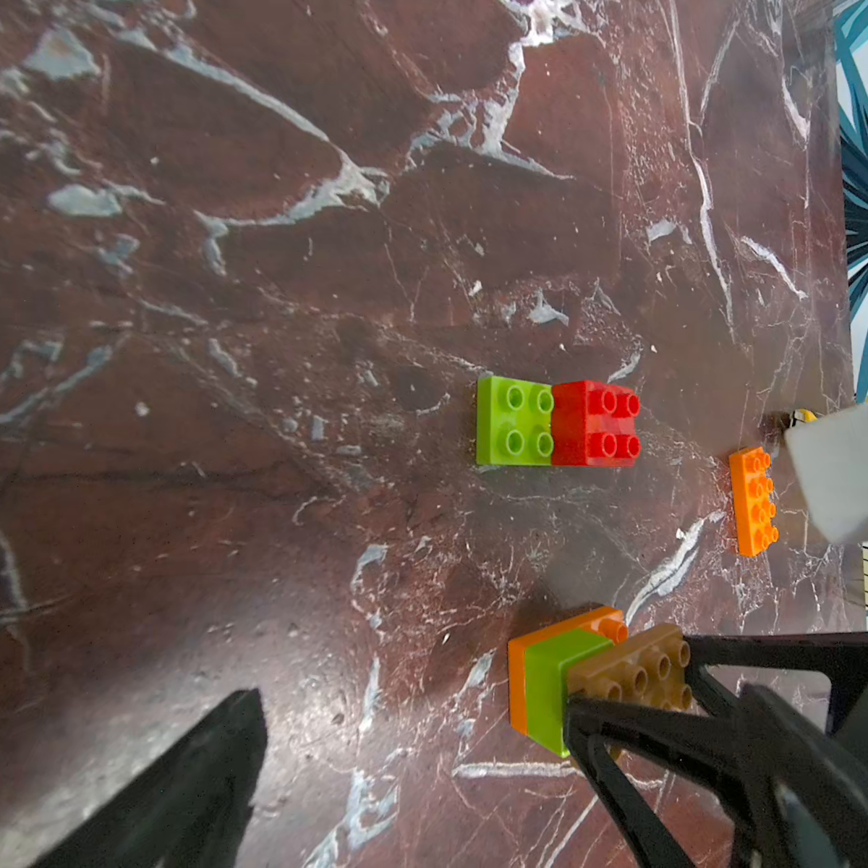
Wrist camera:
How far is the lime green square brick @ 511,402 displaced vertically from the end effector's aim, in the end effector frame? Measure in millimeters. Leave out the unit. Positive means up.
+12
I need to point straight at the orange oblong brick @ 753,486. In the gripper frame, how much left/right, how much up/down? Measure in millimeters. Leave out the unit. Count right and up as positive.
(+169, -87)
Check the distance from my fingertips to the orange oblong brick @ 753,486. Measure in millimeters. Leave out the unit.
283
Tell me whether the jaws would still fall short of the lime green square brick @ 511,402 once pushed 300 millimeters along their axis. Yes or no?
No.
